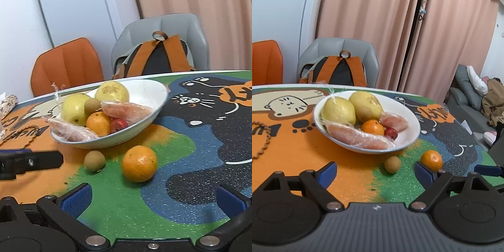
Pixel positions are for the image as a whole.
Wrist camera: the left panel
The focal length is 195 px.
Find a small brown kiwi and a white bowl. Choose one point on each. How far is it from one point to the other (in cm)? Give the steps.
Small brown kiwi: pixel (94, 160), depth ≈ 23.3 cm
White bowl: pixel (155, 91), depth ≈ 33.3 cm
Gap in the image plane ≈ 13.3 cm
Depth gap = 33.3 - 23.3 = 10.0 cm
Total distance = √(gap in the image plane² + depth gap²) = √(13.3² + 10.0²) = 16.6 cm
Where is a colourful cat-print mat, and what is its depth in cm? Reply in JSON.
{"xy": [238, 148], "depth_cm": 22.2}
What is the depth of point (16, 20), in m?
0.813
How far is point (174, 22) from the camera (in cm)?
76.1
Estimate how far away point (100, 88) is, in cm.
31.3
